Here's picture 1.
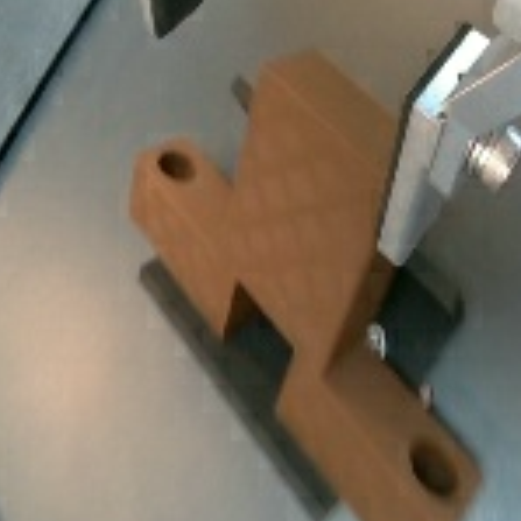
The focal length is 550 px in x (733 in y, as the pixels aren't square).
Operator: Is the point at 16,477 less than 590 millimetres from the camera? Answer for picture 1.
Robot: yes
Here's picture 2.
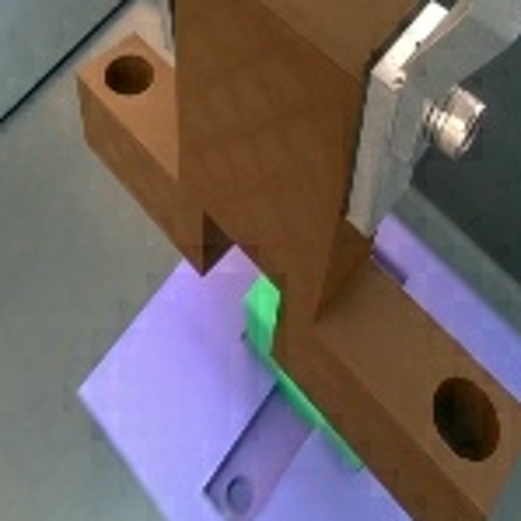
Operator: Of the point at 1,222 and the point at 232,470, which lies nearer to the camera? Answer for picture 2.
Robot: point at 232,470
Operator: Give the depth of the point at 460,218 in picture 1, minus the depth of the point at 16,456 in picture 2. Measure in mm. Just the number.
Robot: -164
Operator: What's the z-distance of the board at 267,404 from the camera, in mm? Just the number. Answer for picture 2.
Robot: 395
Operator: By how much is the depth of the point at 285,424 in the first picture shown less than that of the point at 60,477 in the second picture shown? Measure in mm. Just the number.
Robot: 177
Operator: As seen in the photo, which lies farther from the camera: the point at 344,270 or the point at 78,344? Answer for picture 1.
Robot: point at 78,344
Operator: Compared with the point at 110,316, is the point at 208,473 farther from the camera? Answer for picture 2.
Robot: no
